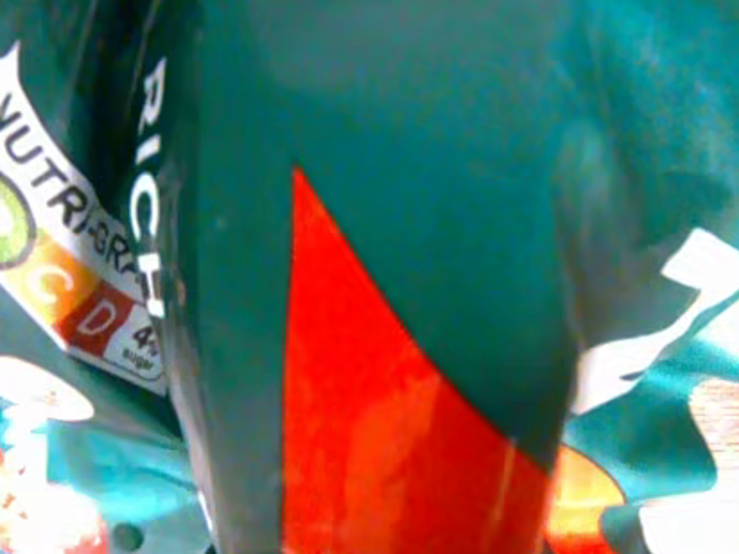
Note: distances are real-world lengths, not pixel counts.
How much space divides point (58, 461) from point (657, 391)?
16.5 cm

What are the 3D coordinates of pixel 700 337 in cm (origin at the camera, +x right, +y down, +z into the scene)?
(8.6, 1.6, 14.9)

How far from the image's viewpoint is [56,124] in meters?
0.134

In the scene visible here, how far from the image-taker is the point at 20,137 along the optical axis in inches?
5.21

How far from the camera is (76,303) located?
0.138 m

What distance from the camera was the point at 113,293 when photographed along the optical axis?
0.138 meters

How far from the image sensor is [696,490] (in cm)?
15.6

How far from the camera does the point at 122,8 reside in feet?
0.462

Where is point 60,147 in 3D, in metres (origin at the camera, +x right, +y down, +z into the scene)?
(-0.071, -0.030, 0.134)

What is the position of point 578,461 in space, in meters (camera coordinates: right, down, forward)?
(0.056, 0.049, 0.154)

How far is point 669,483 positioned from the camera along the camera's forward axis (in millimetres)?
155

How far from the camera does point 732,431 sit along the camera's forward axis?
154mm

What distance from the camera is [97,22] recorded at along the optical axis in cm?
13.8

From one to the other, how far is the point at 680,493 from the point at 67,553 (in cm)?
17.5
